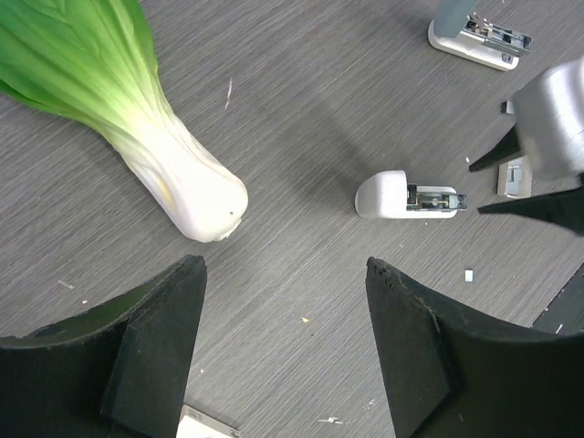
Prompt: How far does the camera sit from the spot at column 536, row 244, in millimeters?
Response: roughly 384 mm

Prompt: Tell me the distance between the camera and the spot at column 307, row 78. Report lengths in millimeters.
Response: roughly 305 mm

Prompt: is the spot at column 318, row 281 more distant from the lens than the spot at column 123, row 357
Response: yes

